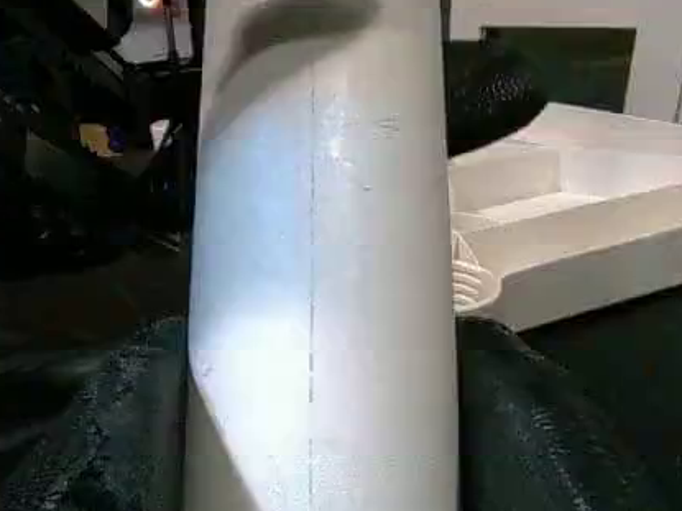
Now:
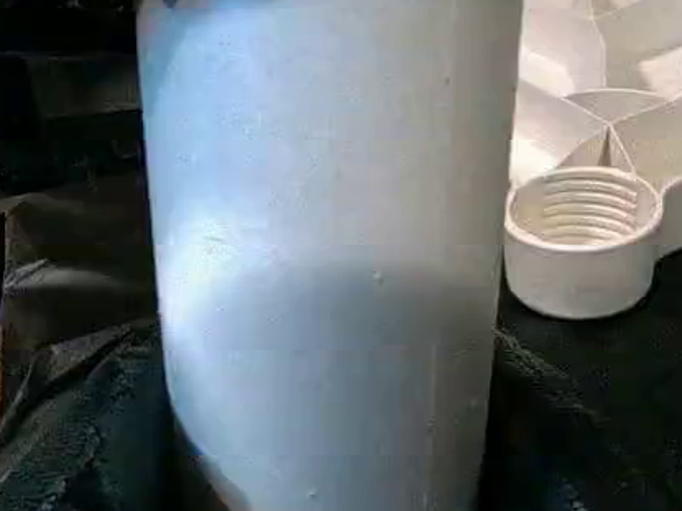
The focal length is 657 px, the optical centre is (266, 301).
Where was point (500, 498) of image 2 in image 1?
on the gripper
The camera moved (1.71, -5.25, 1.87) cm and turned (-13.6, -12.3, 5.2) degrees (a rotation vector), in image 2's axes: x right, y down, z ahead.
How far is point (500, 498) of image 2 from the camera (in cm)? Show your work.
Match in image 1: it moves with the camera, so can't triangulate
Depth: about 7.7 cm
